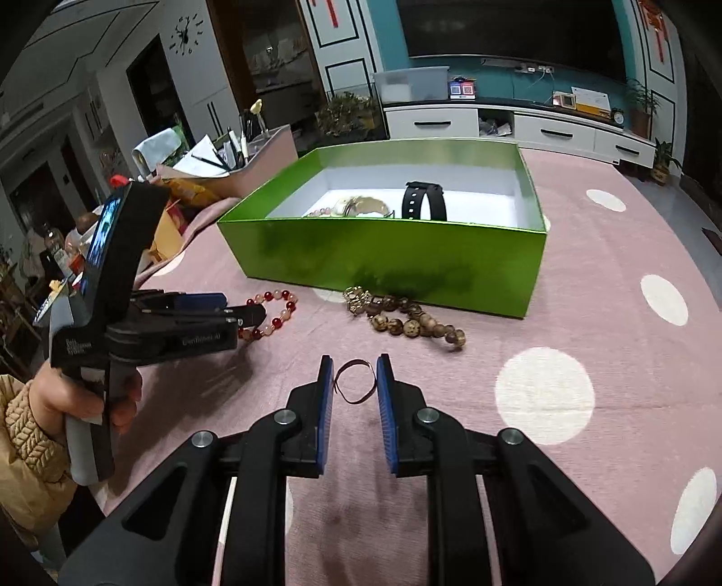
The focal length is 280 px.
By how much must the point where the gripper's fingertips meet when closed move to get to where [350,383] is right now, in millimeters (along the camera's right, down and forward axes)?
(-5, 23, 47)

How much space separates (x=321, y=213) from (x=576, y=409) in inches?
13.60

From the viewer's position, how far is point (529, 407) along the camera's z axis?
5.24 inches

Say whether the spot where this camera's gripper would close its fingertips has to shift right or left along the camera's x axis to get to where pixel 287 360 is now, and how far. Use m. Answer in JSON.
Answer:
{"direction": "left", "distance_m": 0.054}

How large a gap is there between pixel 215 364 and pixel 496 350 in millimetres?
219

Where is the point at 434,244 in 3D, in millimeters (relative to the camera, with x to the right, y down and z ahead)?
(48, -30, 167)

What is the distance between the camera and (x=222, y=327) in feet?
0.511

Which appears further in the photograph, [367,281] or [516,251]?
[367,281]

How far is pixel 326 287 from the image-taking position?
244 mm

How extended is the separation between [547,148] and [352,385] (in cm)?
194.9

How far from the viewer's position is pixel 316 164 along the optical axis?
37.0cm

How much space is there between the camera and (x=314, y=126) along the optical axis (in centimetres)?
340.0

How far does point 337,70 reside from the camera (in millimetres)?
1615

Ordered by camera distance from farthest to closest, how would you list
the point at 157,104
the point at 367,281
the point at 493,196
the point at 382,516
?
the point at 157,104 → the point at 493,196 → the point at 367,281 → the point at 382,516

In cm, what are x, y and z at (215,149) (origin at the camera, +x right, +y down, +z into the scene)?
(-30.3, -30.7, 48.3)

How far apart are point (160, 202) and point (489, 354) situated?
226 millimetres

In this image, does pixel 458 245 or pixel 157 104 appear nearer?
pixel 458 245

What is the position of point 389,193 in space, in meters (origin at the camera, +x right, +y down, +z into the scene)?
(0.044, -0.136, 0.361)

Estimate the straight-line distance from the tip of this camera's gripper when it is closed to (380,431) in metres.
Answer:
0.050

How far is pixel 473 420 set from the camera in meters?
0.139

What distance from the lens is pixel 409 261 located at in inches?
7.26

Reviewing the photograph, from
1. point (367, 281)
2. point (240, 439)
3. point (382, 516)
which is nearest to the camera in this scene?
point (240, 439)

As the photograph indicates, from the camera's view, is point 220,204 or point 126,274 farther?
point 220,204

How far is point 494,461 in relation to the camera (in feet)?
0.190

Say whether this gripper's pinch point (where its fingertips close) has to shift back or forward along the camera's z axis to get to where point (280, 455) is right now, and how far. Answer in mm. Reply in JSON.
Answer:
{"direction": "back", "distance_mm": 67}

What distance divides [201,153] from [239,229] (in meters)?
0.423

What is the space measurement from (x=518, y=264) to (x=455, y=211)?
0.549ft
